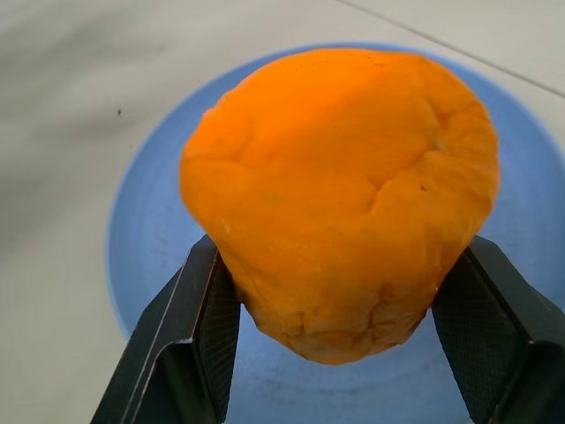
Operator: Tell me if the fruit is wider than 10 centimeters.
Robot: no
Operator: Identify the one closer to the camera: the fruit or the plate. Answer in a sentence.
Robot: Comparing how far the fruit and the plate are from the camera, the nearer is the fruit.
